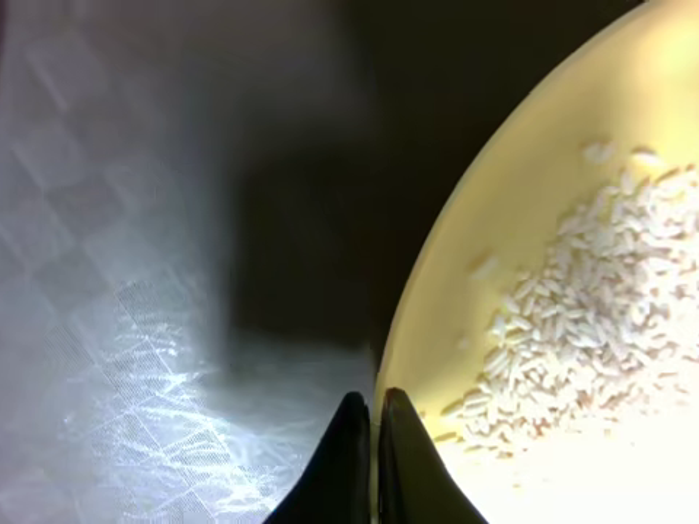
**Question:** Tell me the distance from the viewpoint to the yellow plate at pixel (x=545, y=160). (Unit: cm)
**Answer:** ~9.1 centimeters.

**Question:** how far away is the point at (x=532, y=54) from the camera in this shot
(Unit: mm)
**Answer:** ~104 millimeters.

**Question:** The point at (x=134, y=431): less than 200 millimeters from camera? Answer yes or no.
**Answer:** Yes.

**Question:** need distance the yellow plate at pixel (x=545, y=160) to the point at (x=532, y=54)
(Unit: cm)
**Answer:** ~3.0 centimeters.

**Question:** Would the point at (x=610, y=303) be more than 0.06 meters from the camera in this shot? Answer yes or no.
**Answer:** Yes.

